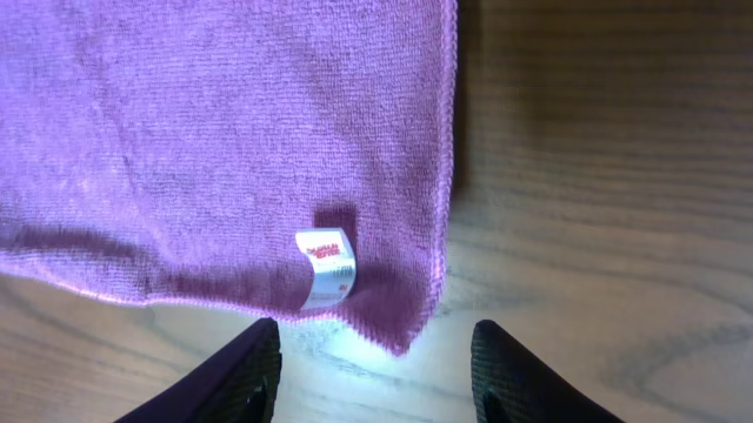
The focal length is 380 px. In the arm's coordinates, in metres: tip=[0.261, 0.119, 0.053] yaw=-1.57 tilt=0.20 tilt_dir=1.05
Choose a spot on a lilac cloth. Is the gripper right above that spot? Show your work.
Lilac cloth: at (220, 123)
Spot straight below the gripper: (398, 257)
Gap right in the image ≈ -0.073 m
Gap up in the image ≈ 0.047 m
Image right, in the arm's axes = (cos(yaw), sin(yaw)) = (cos(-1.57), sin(-1.57)) = (0.001, -1.000)
Image up, in the arm's axes = (-sin(yaw), cos(yaw)) = (1.000, 0.001)
Move = gap right × image right + gap up × image up = -0.073 × (0.001, -1.000) + 0.047 × (1.000, 0.001) = (0.047, 0.073) m
Target = tip + move = (0.261, 0.119) + (0.047, 0.073) = (0.308, 0.192) m
Distance to move = √(0.047² + 0.073²) = 0.087 m
Lined up (within 0.02 m)? 0.087 ≥ 0.02, so no
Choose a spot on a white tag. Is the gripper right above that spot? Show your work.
White tag: at (322, 242)
Spot straight below the gripper: (398, 257)
Gap right in the image ≈ -0.032 m
Gap up in the image ≈ 0.001 m
Image right, in the arm's axes = (cos(yaw), sin(yaw)) = (cos(-1.57), sin(-1.57)) = (0.001, -1.000)
Image up, in the arm's axes = (-sin(yaw), cos(yaw)) = (1.000, 0.001)
Move = gap right × image right + gap up × image up = -0.032 × (0.001, -1.000) + 0.001 × (1.000, 0.001) = (0.001, 0.032) m
Target = tip + move = (0.261, 0.119) + (0.001, 0.032) = (0.262, 0.151) m
Distance to move = √(0.001² + 0.032²) = 0.032 m
Lined up (within 0.02 m)? 0.032 ≥ 0.02, so no
